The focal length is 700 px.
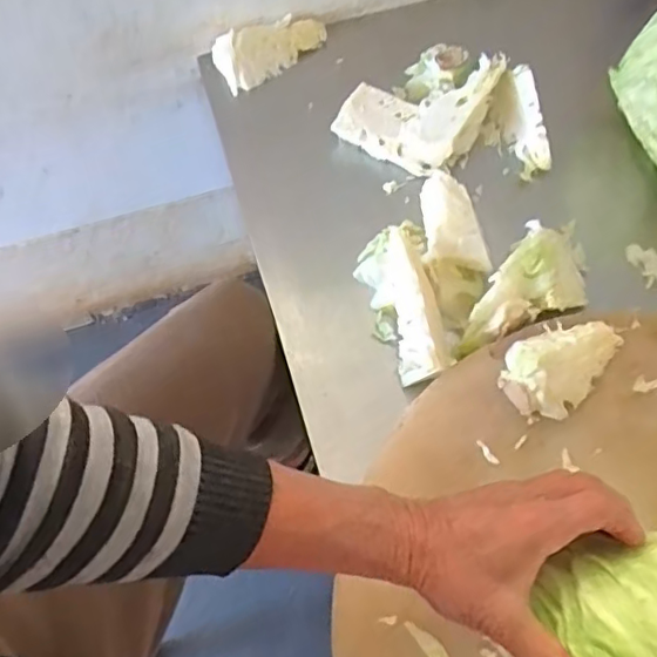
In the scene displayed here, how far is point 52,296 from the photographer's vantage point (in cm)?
94.1

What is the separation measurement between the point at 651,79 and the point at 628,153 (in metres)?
0.104

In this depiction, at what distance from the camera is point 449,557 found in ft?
1.154

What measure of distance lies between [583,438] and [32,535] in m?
0.358

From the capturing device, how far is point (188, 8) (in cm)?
63.1

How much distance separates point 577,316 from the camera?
0.522 meters

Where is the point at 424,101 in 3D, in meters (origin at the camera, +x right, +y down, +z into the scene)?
(0.084, -0.199, 0.615)

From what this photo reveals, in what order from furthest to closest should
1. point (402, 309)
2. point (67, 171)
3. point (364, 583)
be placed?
point (67, 171), point (402, 309), point (364, 583)

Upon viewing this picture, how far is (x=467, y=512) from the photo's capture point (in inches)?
14.29

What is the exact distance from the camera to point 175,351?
50.7 cm

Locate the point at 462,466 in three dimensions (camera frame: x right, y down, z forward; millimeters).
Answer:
(92, 95, 481)

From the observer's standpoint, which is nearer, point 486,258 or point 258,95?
point 486,258

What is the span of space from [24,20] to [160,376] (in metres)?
0.329

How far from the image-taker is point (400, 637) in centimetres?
43.0

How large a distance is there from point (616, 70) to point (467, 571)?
17.49 inches

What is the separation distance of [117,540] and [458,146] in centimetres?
43.7

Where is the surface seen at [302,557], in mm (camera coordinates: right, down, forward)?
(-13, 112, 342)

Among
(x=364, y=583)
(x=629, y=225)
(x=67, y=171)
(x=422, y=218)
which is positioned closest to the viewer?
(x=364, y=583)

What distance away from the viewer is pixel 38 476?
0.280m

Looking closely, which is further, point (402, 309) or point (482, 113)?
point (482, 113)

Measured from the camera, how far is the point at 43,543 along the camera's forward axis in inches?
11.45

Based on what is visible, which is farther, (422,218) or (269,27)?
(269,27)

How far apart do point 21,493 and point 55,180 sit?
559 millimetres
